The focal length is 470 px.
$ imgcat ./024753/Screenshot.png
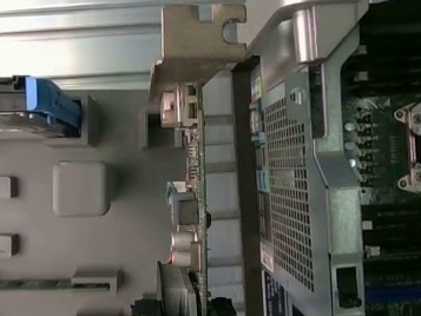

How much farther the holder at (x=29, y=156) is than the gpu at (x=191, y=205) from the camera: 214 millimeters.
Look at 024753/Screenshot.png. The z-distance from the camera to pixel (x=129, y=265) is 374 millimeters.
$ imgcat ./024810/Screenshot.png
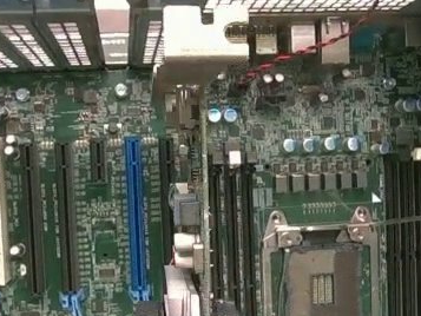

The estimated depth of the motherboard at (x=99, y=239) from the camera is 273 millimeters.
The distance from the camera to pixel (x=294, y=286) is 292 millimeters.
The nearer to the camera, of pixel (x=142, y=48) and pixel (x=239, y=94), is pixel (x=142, y=48).
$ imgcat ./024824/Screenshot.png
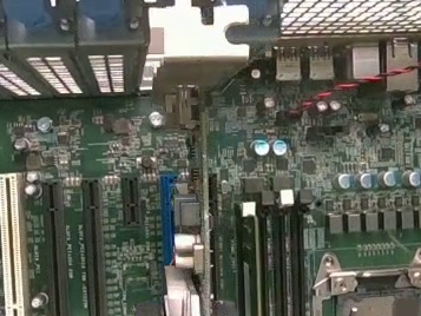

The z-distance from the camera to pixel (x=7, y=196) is 221 millimeters.
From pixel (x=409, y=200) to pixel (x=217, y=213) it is 110 millimeters.
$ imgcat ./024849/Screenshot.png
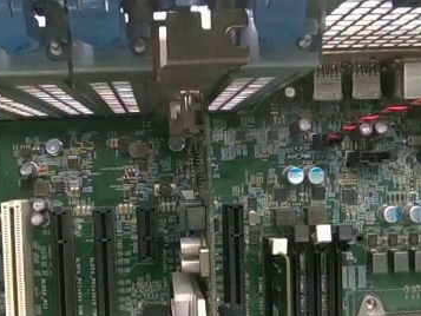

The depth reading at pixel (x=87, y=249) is 216 millimeters.
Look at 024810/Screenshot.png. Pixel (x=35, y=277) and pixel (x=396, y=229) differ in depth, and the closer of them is pixel (x=35, y=277).
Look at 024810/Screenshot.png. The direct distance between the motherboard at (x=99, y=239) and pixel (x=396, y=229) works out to 186 millimeters.
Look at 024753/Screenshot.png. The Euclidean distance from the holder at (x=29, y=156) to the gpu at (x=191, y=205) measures 257 millimeters.
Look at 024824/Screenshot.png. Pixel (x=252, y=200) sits 252 millimeters from the camera.
